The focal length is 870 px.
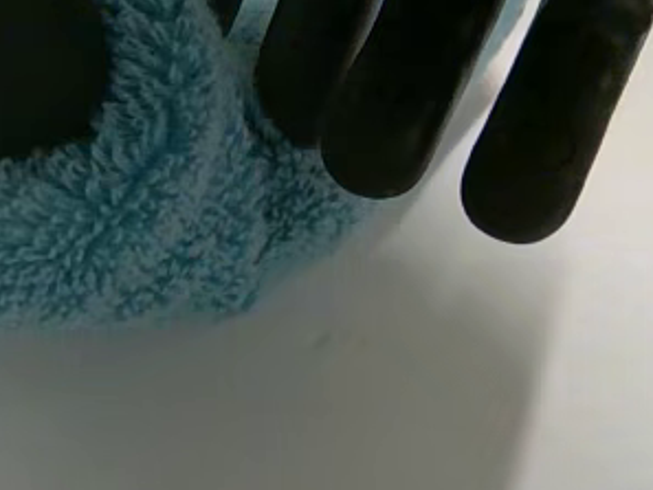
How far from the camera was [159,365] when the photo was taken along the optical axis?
280 mm

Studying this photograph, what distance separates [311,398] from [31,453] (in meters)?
0.091

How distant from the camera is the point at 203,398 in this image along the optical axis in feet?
0.908

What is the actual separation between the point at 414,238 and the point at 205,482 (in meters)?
0.142

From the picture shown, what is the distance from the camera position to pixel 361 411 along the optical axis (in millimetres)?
292

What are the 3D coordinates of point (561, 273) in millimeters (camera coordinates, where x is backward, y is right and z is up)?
(-368, 96, -12)

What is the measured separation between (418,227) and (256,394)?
0.112 m

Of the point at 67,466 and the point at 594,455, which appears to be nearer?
the point at 67,466

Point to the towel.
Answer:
(108, 214)

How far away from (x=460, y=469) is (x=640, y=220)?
6.92 inches

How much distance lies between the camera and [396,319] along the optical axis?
12.73 inches

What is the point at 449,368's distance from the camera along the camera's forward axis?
0.316 m

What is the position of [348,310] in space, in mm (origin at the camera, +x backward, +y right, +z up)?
(-319, 7, -24)

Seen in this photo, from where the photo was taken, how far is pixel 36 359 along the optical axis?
26.8 centimetres

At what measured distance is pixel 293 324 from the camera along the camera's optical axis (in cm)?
30.8

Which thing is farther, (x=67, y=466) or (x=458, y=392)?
(x=458, y=392)

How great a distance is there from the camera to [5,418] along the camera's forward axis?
253 mm
